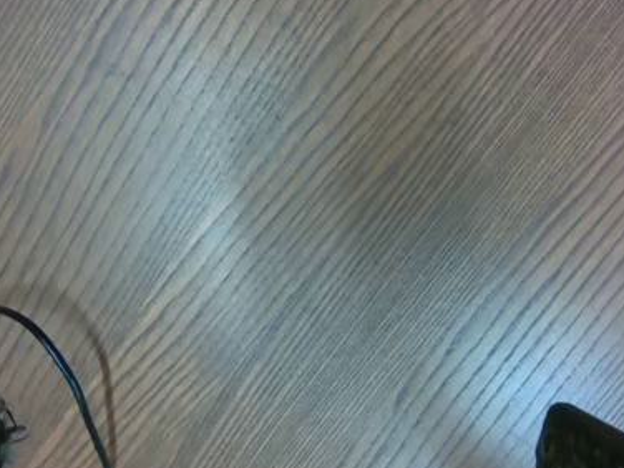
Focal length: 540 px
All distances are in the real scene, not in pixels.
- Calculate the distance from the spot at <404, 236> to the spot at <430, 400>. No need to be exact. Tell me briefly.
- Roughly 0.11 m.
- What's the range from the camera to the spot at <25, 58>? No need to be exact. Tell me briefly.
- It's 0.31 m away.
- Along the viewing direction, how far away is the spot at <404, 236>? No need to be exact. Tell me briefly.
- Estimated at 0.34 m.
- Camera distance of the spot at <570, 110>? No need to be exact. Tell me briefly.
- About 0.33 m from the camera.
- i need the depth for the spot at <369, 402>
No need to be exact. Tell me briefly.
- Around 0.35 m.
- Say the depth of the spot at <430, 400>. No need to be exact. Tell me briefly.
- Somewhere near 0.36 m.
